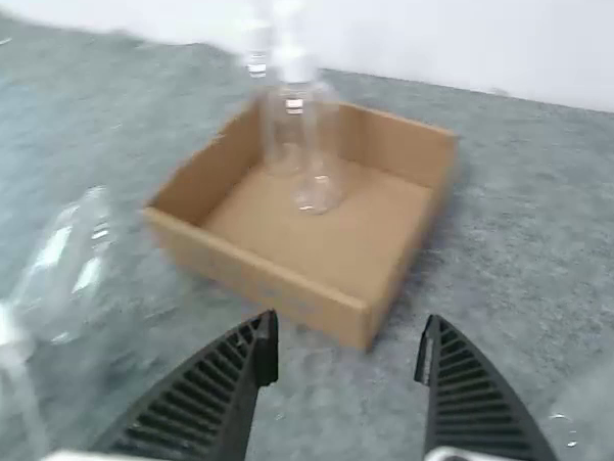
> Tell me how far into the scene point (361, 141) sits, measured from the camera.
17.2 inches.
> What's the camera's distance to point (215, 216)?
17.1 inches.
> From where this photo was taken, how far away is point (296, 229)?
16.5 inches.
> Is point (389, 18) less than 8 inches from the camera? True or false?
False.
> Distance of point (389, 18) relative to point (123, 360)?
17.5 inches.
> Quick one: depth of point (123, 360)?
13.5 inches.
